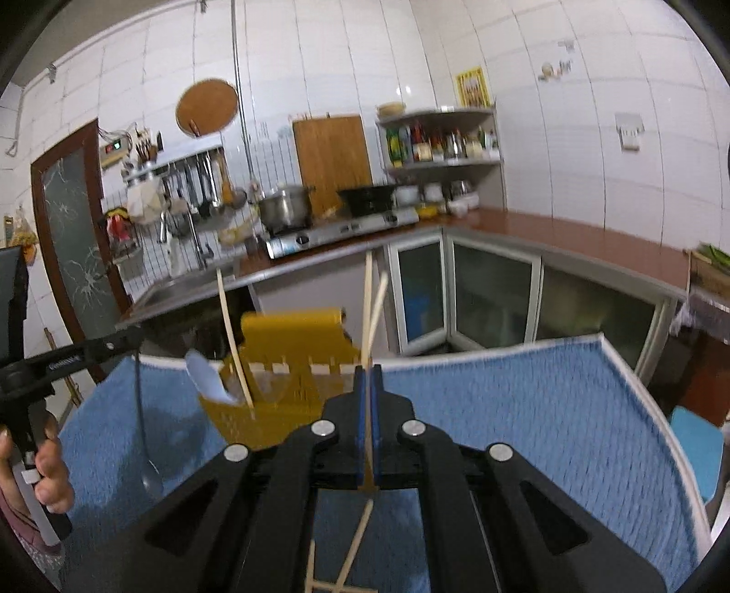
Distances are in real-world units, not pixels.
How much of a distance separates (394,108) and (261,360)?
1693 millimetres

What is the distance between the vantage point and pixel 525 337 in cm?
100.2

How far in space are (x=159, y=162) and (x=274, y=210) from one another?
0.763m

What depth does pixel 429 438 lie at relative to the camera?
75 millimetres

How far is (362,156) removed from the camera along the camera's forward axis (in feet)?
5.148

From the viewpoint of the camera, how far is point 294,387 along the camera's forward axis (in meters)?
0.275

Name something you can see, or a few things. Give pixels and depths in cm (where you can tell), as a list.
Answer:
- white spoon (205, 378): 22.0 cm
- yellow perforated utensil basket (273, 392): 28.1 cm
- single chopstick (367, 310)

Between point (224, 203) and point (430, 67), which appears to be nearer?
point (224, 203)

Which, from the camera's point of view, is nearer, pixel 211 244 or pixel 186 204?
pixel 186 204

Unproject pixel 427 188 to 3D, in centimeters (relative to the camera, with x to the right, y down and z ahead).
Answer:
(39.7, -71.2, 167.8)

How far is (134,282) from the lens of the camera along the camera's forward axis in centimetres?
123.2

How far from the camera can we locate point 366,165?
1596 mm

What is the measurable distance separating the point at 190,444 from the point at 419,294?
1213 mm

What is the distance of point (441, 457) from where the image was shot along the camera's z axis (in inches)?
2.63

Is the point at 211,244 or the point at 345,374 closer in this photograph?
the point at 345,374

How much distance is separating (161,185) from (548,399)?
167.3cm

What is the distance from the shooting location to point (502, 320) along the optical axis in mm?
1152

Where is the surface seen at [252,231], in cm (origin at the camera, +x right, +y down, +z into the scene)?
(-62.7, -38.0, 143.8)
